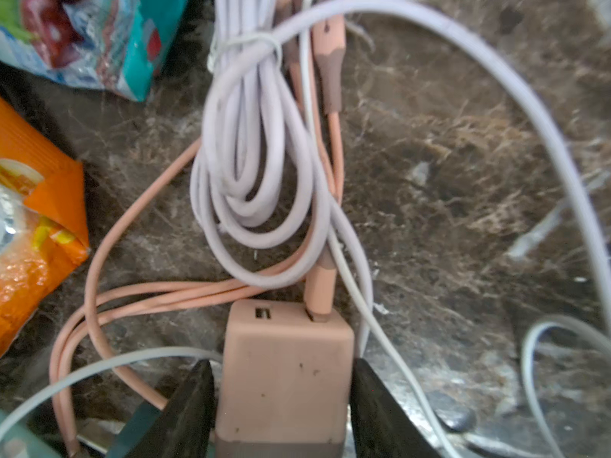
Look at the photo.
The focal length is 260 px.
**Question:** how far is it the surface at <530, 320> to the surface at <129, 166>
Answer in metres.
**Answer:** 0.164

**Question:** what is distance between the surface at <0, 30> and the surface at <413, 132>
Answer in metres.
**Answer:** 0.137

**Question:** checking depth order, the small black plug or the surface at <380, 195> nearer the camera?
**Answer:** no small black plug in this image

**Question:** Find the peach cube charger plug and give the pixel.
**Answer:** <285, 377>

